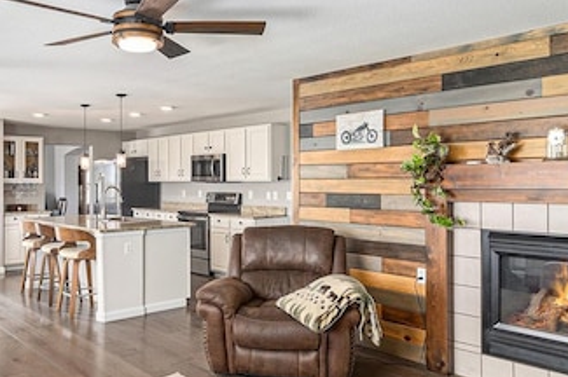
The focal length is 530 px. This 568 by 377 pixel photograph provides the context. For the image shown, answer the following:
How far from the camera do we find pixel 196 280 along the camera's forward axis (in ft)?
23.6

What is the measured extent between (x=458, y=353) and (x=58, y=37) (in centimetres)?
356

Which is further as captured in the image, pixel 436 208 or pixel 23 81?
pixel 23 81

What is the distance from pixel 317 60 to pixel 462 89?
3.67 feet

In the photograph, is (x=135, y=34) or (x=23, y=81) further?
(x=23, y=81)

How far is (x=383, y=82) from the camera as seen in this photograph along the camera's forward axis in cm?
442

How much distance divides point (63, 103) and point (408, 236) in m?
4.38

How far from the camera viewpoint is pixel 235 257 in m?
4.34

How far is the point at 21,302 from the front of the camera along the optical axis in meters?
5.61

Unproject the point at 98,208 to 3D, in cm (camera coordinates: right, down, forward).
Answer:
(-326, 35, 892)

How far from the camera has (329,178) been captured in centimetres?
477

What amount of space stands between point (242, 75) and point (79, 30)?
1888 millimetres

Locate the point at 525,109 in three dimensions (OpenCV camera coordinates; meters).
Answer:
(1.56, -0.52, 3.70)

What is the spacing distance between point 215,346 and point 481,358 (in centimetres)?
183

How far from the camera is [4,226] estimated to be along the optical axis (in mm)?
7498

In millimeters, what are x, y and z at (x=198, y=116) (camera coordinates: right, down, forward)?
(-1318, -1098, 7893)

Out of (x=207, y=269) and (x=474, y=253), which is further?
(x=207, y=269)

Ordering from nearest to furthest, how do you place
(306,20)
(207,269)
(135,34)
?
(135,34)
(306,20)
(207,269)

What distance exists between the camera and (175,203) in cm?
863

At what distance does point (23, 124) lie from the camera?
8098 mm

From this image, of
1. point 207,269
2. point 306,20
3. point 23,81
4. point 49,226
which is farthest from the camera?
point 207,269

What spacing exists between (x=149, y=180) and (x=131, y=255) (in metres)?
3.66

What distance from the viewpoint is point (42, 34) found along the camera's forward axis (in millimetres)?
3327
